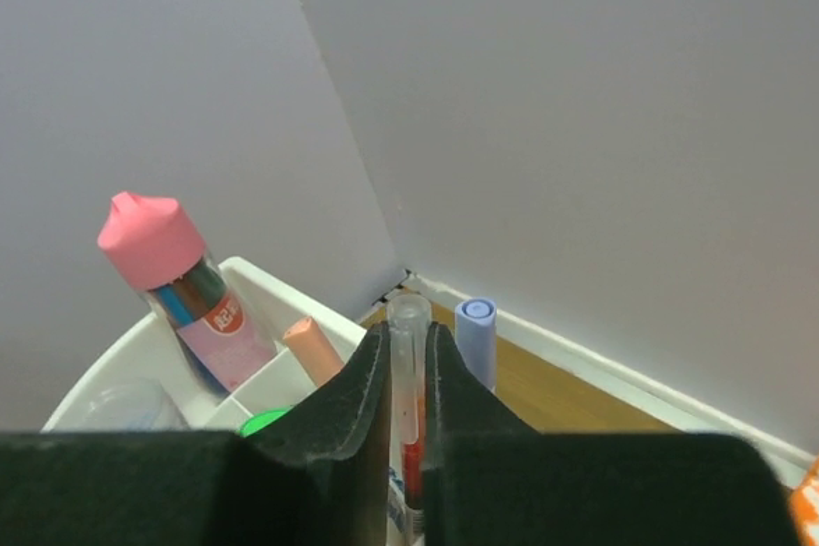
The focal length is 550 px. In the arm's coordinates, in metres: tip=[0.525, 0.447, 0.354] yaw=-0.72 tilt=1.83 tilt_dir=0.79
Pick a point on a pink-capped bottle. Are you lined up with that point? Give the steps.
Pink-capped bottle: pixel (148, 238)
Going straight down, the gripper lands at: (411, 338)
Gap right in the picture ≈ -0.135 m
Gap up in the picture ≈ 0.109 m
Picture right, in the arm's axes = (cos(yaw), sin(yaw)) = (cos(-0.72), sin(-0.72)) = (0.752, -0.659)
Picture up, in the arm's axes = (-sin(yaw), cos(yaw)) = (0.659, 0.752)
Move = gap right * picture right + gap up * picture up = -0.135 * (0.752, -0.659) + 0.109 * (0.659, 0.752) = (-0.030, 0.171) m
Goal = tip + move = (0.525, 0.447) + (-0.030, 0.171) = (0.495, 0.618) m
Distance to move = sqrt((-0.030)^2 + 0.171^2) = 0.174 m
Lined up (within 0.02 m)? 0.174 >= 0.02, so no
